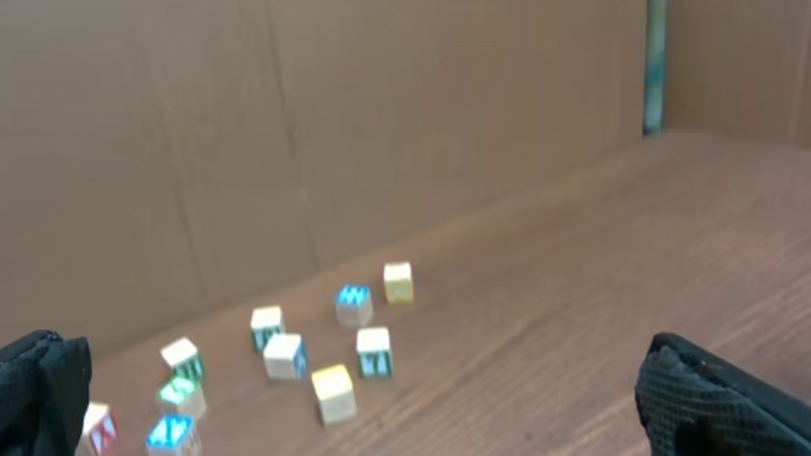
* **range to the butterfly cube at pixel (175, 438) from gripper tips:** 16 in.
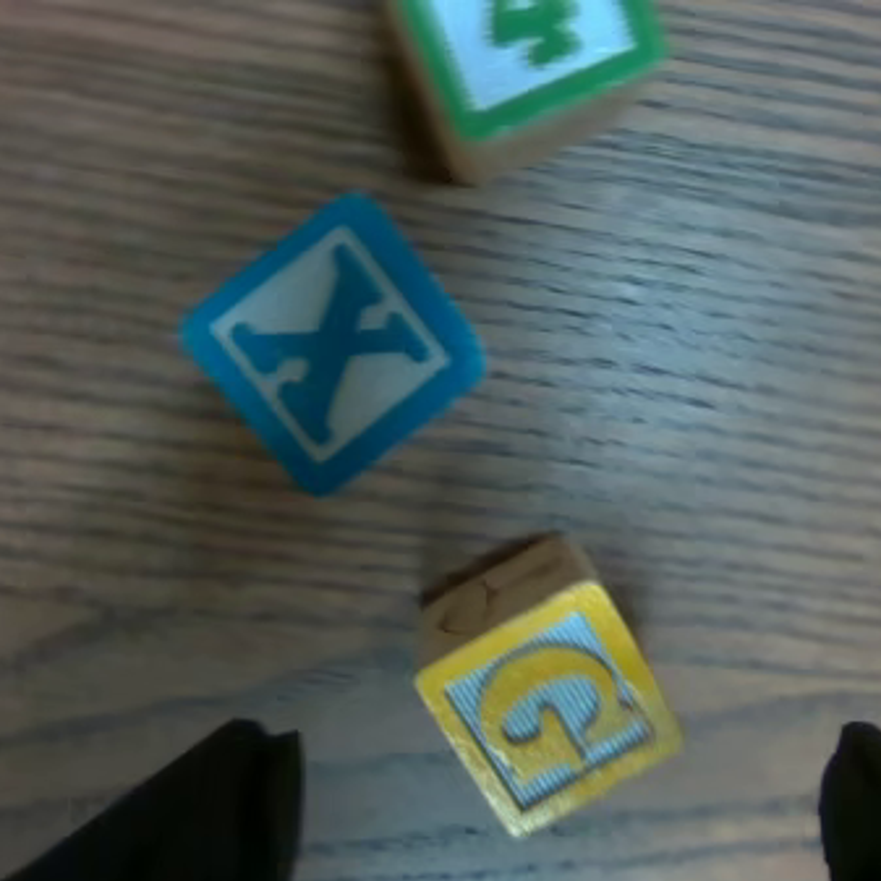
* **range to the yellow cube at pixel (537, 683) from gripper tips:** 1 in.
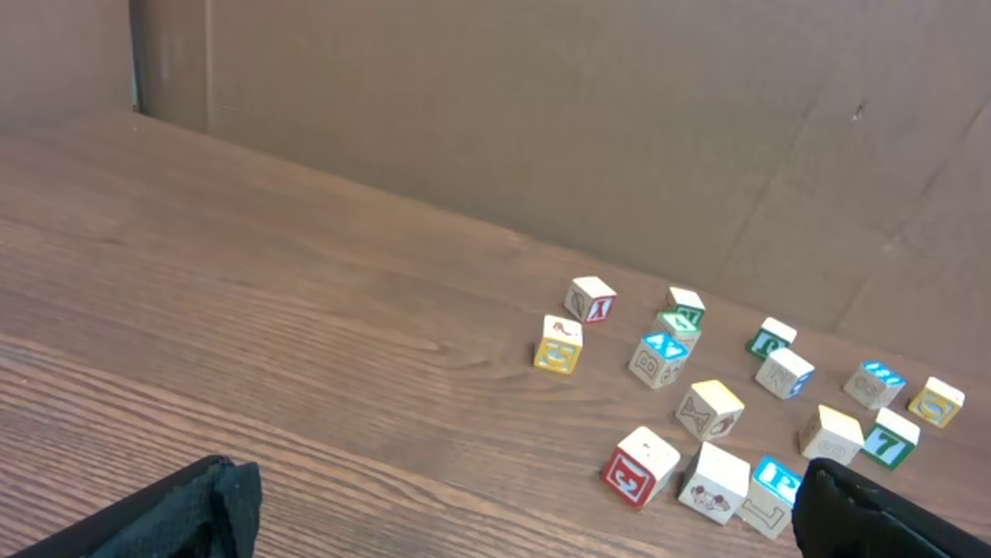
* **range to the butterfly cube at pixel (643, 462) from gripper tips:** 9 in.
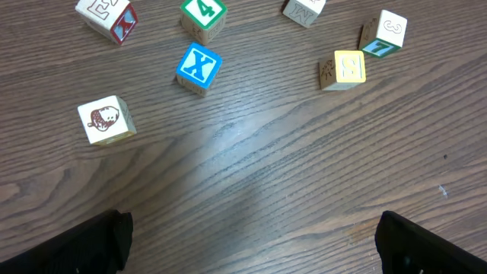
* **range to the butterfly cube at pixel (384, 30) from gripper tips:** 10 in.
